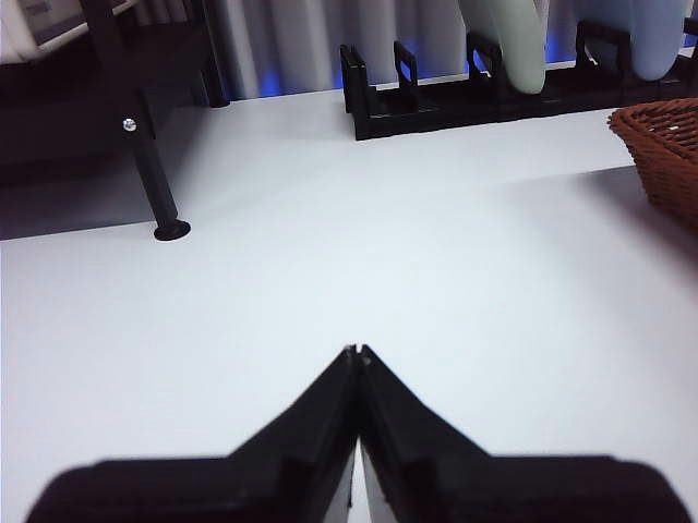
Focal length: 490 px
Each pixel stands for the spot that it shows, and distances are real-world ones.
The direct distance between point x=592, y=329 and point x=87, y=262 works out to 35.9 cm.
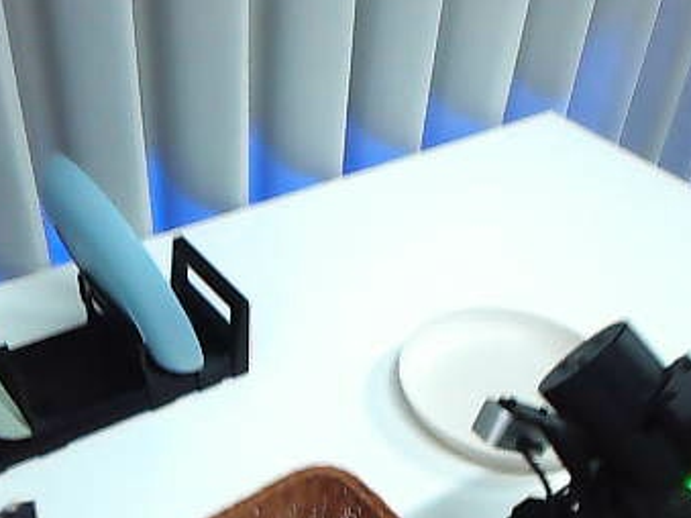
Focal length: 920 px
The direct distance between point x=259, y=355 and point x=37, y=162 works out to 28.4 cm.
